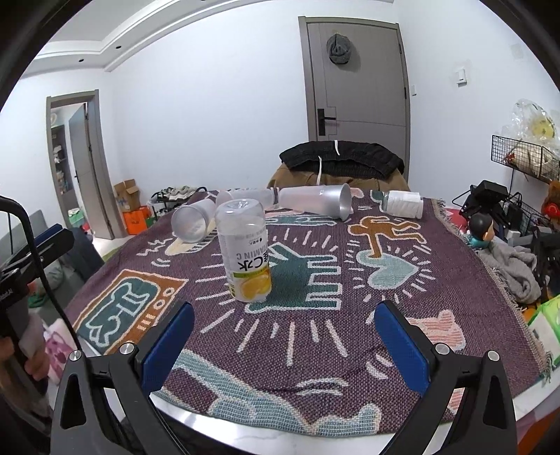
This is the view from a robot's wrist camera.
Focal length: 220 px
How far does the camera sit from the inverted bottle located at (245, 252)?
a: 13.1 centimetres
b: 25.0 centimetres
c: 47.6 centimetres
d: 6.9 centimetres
b
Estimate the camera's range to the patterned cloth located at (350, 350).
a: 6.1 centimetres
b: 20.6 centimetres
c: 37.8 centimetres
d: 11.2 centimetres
b
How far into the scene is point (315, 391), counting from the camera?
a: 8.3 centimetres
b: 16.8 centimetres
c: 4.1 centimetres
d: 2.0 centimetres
b
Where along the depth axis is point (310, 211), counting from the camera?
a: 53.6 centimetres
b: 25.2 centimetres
a
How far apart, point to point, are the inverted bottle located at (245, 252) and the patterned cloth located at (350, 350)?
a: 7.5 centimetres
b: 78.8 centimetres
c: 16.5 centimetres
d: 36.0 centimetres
c
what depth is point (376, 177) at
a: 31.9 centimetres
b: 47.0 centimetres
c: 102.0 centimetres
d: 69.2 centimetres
d
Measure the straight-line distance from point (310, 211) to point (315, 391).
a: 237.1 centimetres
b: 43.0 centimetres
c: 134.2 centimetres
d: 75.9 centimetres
b
